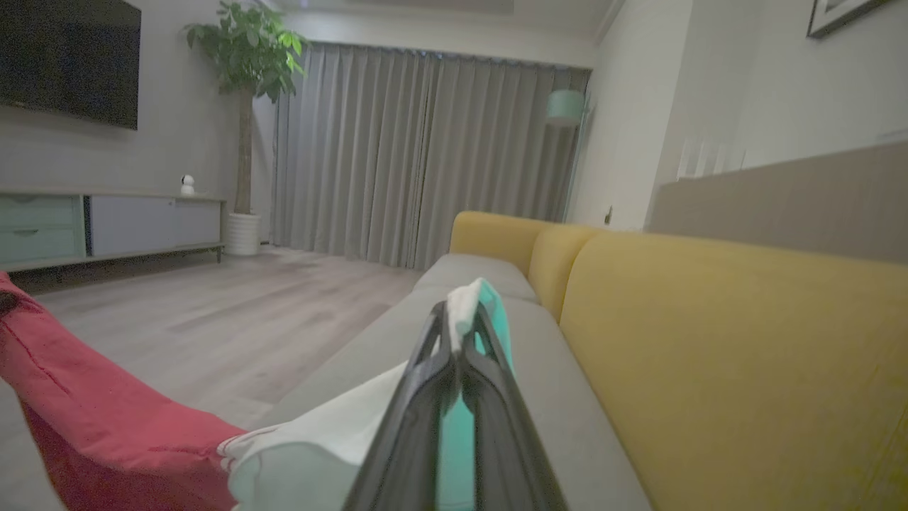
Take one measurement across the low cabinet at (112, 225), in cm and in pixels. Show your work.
Physical size ≈ 35.1 cm
Endpoints: (112, 192), (112, 258)
Apparent size = 258 - 192 = 66 px
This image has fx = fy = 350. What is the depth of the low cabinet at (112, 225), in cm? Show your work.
Distance = focal length × physical size / apparent size = 350 × 35.1 / 66 = 186.1 cm
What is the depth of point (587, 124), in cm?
291.0
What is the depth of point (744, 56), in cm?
130.7
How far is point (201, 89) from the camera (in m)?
2.573
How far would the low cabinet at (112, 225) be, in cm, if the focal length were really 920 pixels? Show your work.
Distance = focal length × physical size / apparent size = 920 × 35.1 / 66 = 489.3 cm
